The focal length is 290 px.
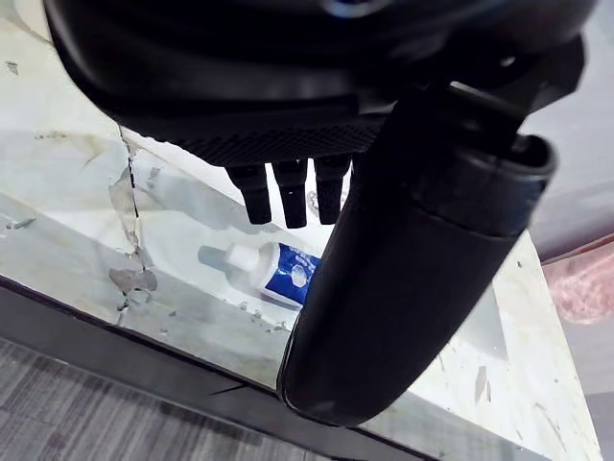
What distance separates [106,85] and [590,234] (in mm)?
860

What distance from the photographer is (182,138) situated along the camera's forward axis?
0.227ft

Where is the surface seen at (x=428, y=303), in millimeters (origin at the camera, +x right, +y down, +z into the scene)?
(20, 12, 56)

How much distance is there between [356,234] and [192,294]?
0.612 feet

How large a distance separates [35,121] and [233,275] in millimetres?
174

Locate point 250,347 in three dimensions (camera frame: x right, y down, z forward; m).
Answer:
(-0.055, 0.082, 0.228)

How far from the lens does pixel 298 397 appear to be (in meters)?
0.075

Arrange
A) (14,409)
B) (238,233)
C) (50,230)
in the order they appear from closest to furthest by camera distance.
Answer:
1. (50,230)
2. (238,233)
3. (14,409)

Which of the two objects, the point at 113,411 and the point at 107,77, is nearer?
the point at 107,77

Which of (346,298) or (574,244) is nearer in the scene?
(346,298)

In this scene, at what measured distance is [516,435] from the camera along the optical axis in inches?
13.34

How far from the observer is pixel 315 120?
64mm

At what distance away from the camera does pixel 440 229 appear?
49mm

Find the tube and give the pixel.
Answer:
(277, 270)

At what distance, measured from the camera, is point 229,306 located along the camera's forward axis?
0.716ft

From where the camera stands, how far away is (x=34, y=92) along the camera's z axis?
21.0 centimetres

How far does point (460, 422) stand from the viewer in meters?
0.301

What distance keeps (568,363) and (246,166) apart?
0.631 metres
